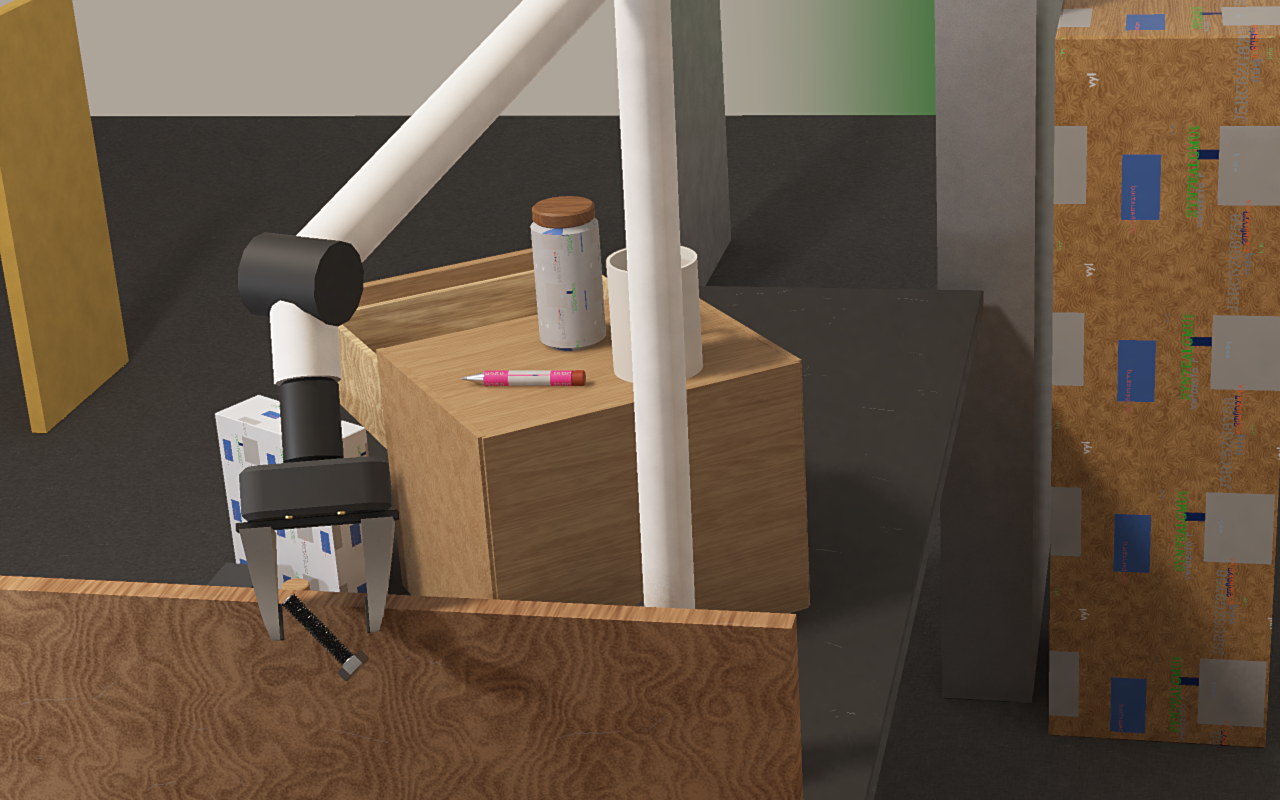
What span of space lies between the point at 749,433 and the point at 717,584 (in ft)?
0.516

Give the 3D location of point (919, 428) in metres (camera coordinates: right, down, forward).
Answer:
(0.332, 0.034, 2.678)

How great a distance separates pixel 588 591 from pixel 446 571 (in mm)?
160

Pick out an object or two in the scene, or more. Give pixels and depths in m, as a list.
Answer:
- marker (529, 378): 2.149 m

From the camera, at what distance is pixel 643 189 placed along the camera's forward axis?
1785 millimetres

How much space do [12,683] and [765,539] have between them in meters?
0.854

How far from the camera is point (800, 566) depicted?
7.389 feet

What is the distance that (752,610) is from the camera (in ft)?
7.359

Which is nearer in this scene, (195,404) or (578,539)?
(578,539)

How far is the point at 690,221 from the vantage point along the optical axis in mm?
5004

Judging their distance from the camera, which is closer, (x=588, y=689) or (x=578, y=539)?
(x=588, y=689)

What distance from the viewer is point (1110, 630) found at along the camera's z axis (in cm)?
319.4

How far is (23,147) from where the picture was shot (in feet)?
14.668

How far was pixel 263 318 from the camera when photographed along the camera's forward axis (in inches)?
203.76

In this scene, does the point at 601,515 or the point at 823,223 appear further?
the point at 823,223

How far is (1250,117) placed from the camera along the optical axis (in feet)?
9.434

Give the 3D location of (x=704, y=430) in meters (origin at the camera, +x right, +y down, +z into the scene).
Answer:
(0.062, 0.029, 2.149)

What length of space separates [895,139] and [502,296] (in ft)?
12.529
